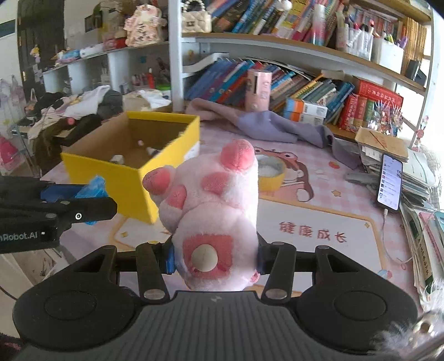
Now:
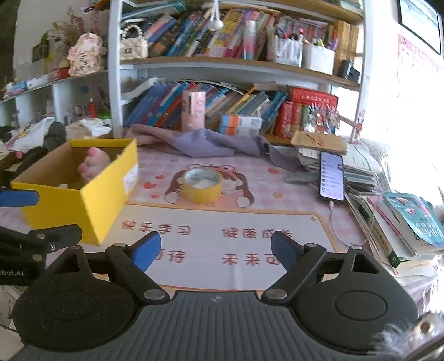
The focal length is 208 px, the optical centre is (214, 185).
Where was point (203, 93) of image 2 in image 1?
[269, 74]
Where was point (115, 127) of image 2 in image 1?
[175, 100]
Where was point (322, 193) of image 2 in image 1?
[379, 199]
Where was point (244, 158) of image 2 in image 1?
[306, 147]
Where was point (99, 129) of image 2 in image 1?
[158, 101]
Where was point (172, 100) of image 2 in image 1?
[236, 78]
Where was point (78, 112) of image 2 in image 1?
[135, 81]
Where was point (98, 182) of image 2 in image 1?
[159, 160]
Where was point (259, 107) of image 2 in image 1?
[325, 96]
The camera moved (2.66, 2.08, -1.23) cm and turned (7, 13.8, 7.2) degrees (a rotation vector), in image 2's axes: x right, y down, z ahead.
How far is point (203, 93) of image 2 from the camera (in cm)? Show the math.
In image 1: (269, 74)
Lens distortion: too large to triangulate
Estimated depth ≈ 66.9 cm
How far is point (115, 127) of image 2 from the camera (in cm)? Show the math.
In image 1: (175, 100)
Lens distortion: too large to triangulate
Estimated depth ≈ 72.8 cm
